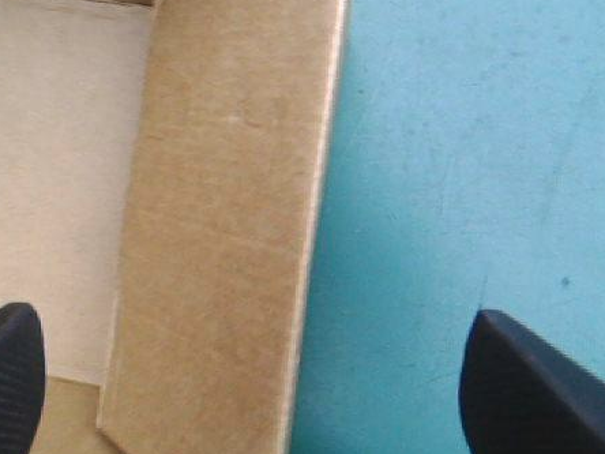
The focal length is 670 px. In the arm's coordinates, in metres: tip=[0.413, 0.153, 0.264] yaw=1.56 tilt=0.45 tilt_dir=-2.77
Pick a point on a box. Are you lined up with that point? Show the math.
Box: at (74, 79)
Spot straight below the gripper: (292, 306)
Error right in the picture ≈ -0.113 m
Error up in the picture ≈ 0.086 m
Picture right, in the arm's axes = (cos(yaw), sin(yaw)) = (cos(1.56), sin(1.56)) = (0.011, 1.000)
Picture up, in the arm's axes = (-sin(yaw), cos(yaw)) = (-1.000, 0.011)
Move = error right × picture right + error up × picture up = -0.113 × (0.011, 1.000) + 0.086 × (-1.000, 0.011) = (-0.087, -0.112) m
New position = tip + move = (0.413, 0.153) + (-0.087, -0.112) = (0.326, 0.041) m
Distance to move = √((-0.087)² + (-0.112)²) = 0.142 m
Lined up (within 0.02 m)? 0.142 ≥ 0.02, so no
